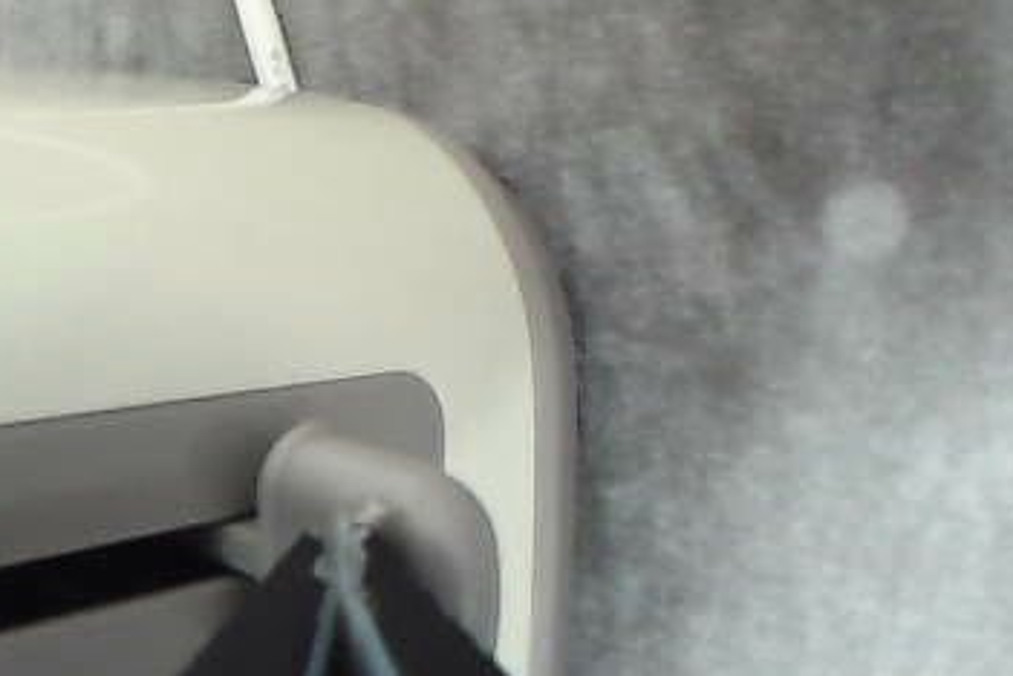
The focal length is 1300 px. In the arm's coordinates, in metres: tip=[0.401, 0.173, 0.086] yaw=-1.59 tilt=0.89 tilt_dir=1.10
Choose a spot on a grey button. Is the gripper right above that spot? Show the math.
Grey button: pixel (356, 489)
Where the gripper would land: (815, 478)
Error right in the picture ≈ -0.016 m
Error up in the picture ≈ 0.004 m
Picture right, in the arm's axes = (cos(yaw), sin(yaw)) = (cos(-1.59), sin(-1.59)) = (-0.019, -1.000)
Picture up, in the arm's axes = (-sin(yaw), cos(yaw)) = (1.000, -0.019)
Move = error right * picture right + error up * picture up = -0.016 * (-0.019, -1.000) + 0.004 * (1.000, -0.019) = (0.004, 0.016) m
Goal = tip + move = (0.401, 0.173) + (0.004, 0.016) = (0.405, 0.189) m
Distance to move = sqrt(0.004^2 + 0.016^2) = 0.016 m
Lined up (within 0.02 m)? 0.016 < 0.02, so yes
